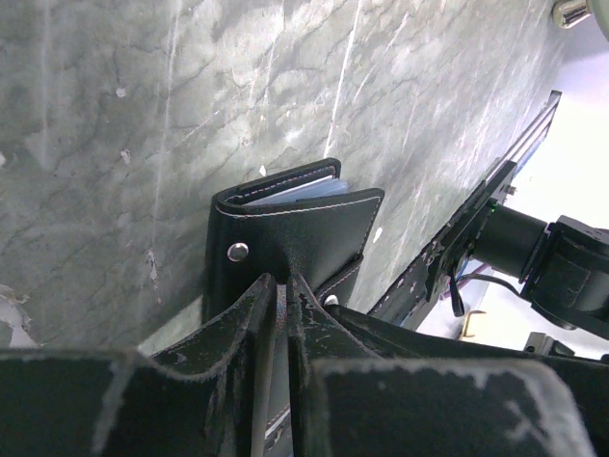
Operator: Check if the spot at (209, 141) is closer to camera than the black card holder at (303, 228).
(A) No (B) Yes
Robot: (B) Yes
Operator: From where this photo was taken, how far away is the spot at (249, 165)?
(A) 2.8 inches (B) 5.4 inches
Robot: (B) 5.4 inches
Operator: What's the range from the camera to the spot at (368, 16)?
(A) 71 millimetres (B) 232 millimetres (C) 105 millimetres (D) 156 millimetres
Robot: (D) 156 millimetres
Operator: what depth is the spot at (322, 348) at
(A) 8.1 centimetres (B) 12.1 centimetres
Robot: (A) 8.1 centimetres
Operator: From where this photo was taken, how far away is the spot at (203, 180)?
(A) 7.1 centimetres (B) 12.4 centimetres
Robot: (B) 12.4 centimetres
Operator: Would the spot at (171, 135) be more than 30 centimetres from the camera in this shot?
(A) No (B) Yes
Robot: (A) No
